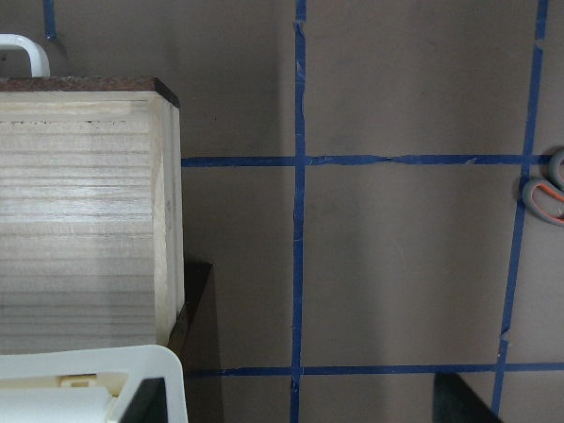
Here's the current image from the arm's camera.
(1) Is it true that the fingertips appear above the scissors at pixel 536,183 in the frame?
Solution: Nope.
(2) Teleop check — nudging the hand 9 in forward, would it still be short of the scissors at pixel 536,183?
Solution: Yep.
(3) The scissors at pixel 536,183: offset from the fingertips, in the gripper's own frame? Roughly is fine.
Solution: Right 0.27 m, up 0.07 m and forward 0.30 m.
